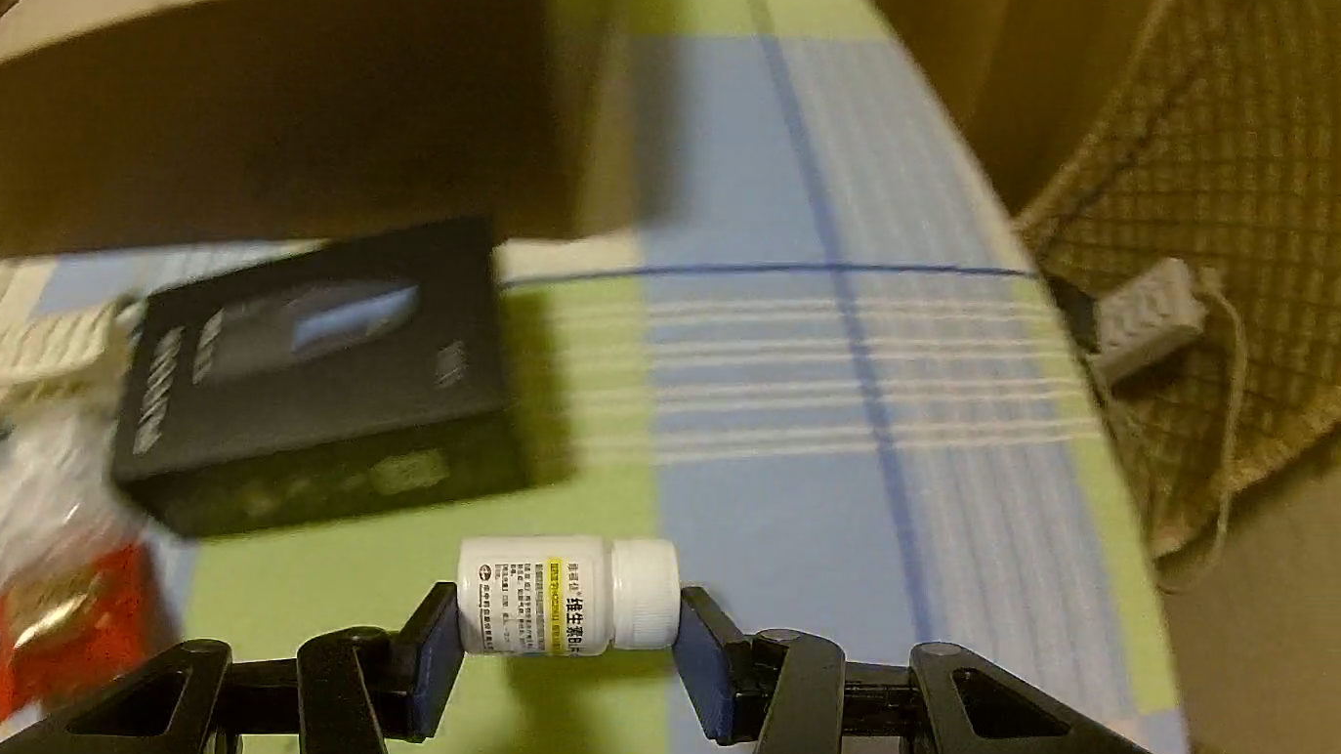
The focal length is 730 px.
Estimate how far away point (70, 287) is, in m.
0.29
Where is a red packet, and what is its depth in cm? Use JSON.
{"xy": [68, 636], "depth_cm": 18.2}
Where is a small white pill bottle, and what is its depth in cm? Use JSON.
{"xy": [529, 596], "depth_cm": 13.3}
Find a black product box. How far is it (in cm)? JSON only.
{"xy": [339, 380], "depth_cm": 19.5}
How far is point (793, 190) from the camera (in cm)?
27.8
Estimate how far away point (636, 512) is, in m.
0.21
